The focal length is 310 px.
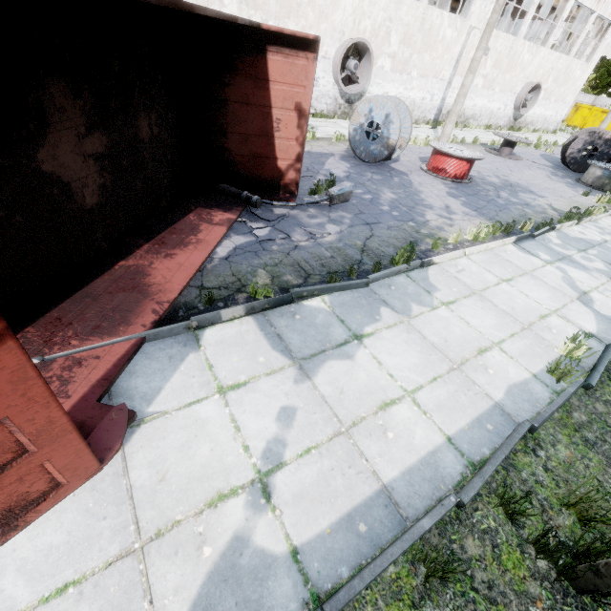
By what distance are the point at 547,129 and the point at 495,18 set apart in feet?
73.5

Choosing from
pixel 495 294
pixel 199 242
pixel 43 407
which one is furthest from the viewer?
pixel 495 294

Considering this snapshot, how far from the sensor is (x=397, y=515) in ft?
9.03

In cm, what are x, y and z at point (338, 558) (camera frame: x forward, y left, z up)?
(245, -26, -203)

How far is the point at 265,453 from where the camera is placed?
297 centimetres

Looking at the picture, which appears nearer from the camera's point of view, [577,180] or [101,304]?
[101,304]

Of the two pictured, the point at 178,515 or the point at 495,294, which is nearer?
the point at 178,515

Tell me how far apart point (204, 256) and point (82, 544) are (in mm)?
3794

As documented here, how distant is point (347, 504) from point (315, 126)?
52.5 feet

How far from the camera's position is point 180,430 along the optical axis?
301 centimetres

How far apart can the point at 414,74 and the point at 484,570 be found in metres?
22.5

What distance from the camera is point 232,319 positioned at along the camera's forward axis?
13.9 feet

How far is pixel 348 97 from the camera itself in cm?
1666

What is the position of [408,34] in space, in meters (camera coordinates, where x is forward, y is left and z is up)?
(16.17, -5.43, 14.33)

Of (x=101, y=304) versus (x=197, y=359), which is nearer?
(x=197, y=359)

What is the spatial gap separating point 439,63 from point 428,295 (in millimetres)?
20092

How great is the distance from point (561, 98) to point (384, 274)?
35.3 metres

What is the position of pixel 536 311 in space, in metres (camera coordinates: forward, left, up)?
(5.63, -4.25, -0.11)

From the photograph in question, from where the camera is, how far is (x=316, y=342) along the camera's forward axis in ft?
13.7

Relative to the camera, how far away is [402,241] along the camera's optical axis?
22.8 ft

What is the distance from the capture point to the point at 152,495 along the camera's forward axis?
2568 millimetres

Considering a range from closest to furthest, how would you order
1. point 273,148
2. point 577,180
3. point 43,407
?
point 43,407 < point 273,148 < point 577,180

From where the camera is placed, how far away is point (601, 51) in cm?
2591
